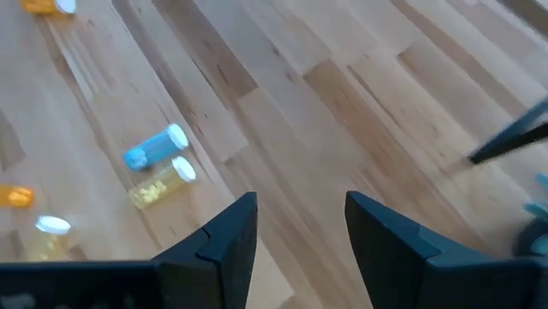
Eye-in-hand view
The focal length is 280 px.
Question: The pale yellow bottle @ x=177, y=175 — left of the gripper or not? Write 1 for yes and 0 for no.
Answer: 1

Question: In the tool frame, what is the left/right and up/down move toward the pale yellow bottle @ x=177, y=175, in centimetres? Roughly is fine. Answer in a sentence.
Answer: The gripper should go 12cm to the left and 7cm down.

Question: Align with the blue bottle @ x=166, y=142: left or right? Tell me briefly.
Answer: Left, no doubt.

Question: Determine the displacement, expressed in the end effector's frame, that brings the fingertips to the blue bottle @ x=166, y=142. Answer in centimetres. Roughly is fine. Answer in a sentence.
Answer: In the end effector's own frame, reaching the blue bottle @ x=166, y=142 takes a move of 13cm to the left, 3cm down and 18cm forward.

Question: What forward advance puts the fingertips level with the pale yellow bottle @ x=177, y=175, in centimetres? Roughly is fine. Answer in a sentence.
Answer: It's 17cm.

